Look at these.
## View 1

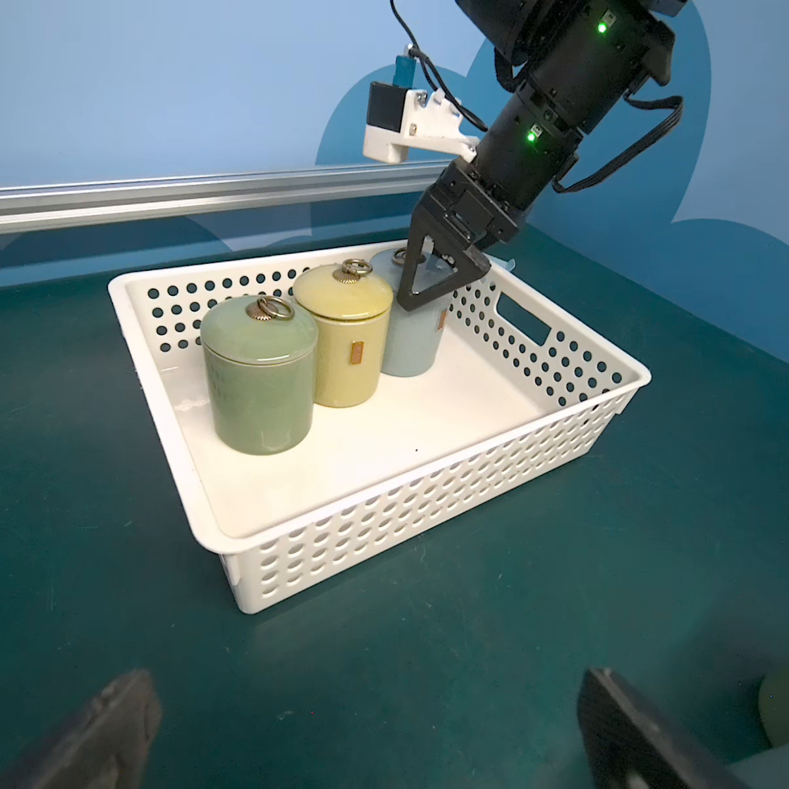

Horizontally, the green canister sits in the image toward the left.
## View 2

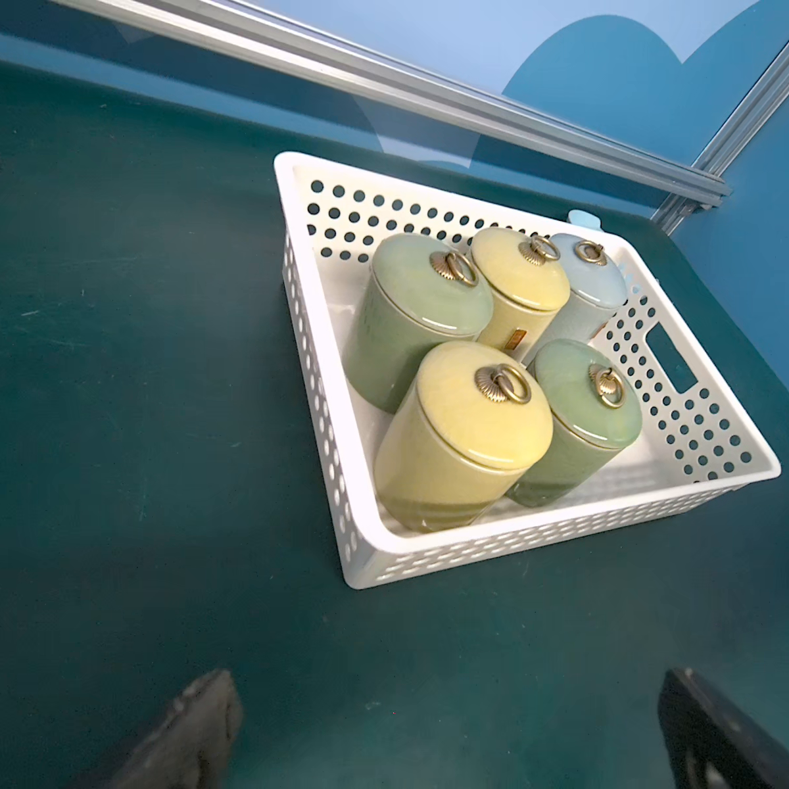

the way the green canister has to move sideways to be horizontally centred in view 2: left.
